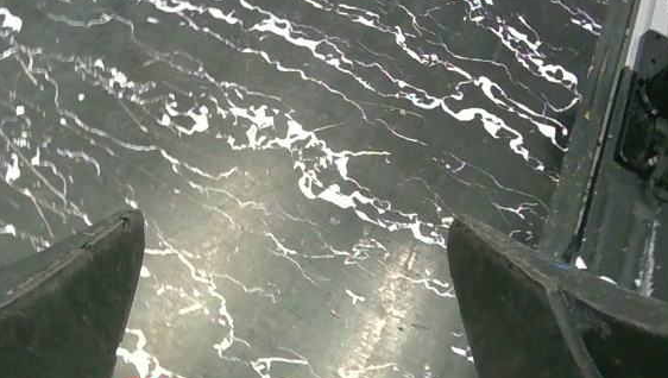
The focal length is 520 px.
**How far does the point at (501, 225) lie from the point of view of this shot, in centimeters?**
approx. 47.2 cm

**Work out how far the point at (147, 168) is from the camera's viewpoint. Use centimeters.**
approx. 41.2 cm

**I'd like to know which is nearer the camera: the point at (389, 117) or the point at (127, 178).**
the point at (127, 178)

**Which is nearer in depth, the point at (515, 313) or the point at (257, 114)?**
the point at (515, 313)

